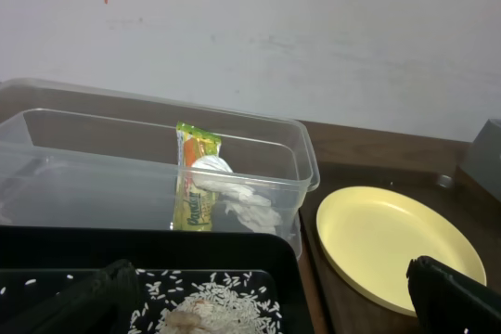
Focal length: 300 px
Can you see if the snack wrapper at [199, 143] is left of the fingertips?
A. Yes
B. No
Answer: A.
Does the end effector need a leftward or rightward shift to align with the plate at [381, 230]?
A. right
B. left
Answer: A.
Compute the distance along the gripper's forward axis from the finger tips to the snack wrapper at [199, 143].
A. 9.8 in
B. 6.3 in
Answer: A.
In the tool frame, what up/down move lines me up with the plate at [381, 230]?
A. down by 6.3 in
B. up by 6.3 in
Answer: A.
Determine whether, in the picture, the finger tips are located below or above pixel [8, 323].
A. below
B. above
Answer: B.
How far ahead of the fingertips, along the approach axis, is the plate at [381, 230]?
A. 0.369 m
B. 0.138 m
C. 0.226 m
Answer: C.
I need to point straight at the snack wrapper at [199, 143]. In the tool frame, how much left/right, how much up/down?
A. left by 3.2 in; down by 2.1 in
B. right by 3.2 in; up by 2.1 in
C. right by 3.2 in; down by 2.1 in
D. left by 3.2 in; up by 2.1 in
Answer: A.
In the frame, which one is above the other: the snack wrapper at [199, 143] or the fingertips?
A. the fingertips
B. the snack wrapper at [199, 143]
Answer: B.
